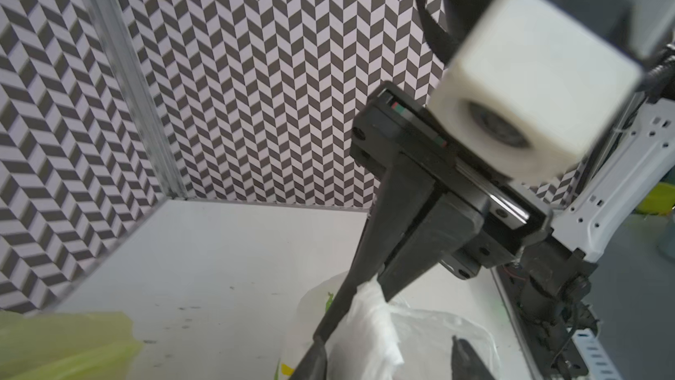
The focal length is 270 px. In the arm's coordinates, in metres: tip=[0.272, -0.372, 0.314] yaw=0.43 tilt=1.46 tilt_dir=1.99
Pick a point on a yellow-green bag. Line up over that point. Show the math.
Yellow-green bag: at (54, 371)
Spot straight below the gripper: (375, 347)
Error right in the picture ≈ -0.264 m
Error up in the picture ≈ 0.066 m (as if seen from straight overhead; perspective puts the point's pixel below the landing spot)
Picture right, in the arm's axes = (cos(yaw), sin(yaw)) = (cos(0.43), sin(0.43)) = (0.909, 0.417)
Picture up, in the arm's axes = (-sin(yaw), cos(yaw)) = (-0.417, 0.909)
Move = error right * picture right + error up * picture up = -0.264 * (0.909, 0.417) + 0.066 * (-0.417, 0.909) = (-0.267, -0.050) m
Target = tip + move = (0.272, -0.372) + (-0.267, -0.050) = (0.005, -0.422) m
Length of the move = sqrt((-0.267)^2 + (-0.050)^2) = 0.272 m
Lined up before the move (within 0.02 m)? 0.272 >= 0.02, so no
